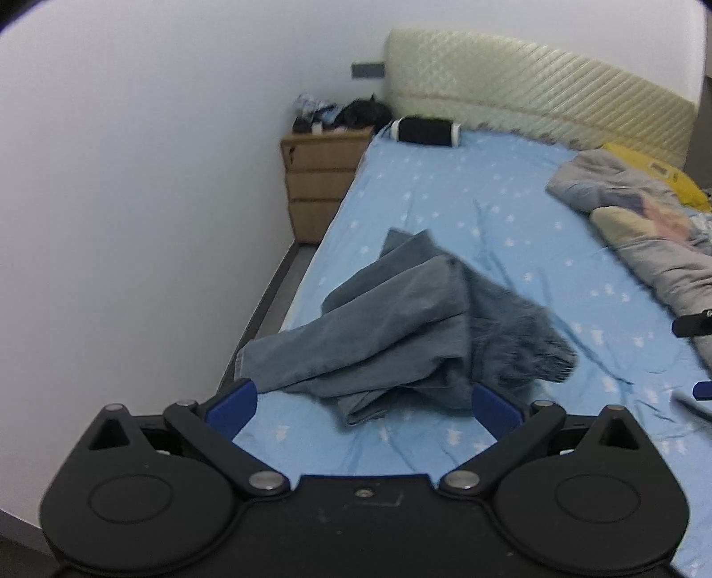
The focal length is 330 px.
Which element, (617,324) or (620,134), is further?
(620,134)

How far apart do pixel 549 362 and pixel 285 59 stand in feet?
4.97

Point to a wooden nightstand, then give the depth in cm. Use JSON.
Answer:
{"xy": [325, 178], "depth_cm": 139.3}

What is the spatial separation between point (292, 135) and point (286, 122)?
89 mm

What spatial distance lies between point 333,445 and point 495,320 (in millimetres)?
277

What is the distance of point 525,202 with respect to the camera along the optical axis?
0.87 meters

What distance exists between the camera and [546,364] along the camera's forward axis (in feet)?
1.26

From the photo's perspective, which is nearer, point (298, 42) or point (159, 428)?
point (159, 428)

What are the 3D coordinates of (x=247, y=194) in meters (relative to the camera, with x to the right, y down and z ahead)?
(-0.433, -0.406, 1.123)

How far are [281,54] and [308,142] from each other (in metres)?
0.45

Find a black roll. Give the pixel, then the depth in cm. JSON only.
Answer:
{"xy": [423, 131], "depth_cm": 121.3}

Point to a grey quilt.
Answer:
[654,249]

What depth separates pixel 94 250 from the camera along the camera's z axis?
0.52m

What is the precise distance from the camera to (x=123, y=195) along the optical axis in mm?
573

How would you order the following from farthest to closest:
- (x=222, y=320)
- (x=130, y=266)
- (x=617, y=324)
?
(x=222, y=320) > (x=130, y=266) > (x=617, y=324)

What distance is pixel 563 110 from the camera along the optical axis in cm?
118.4

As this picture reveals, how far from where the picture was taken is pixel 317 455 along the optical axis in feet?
1.36

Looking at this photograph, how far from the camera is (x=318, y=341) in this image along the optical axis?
0.47 meters

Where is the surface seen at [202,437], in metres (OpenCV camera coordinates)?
(-0.043, 0.035, 0.074)

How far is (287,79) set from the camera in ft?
3.99

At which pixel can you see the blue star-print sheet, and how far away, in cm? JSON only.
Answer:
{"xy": [467, 214], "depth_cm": 82.2}

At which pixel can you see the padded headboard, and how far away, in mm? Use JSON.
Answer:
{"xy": [534, 107], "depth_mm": 1221}
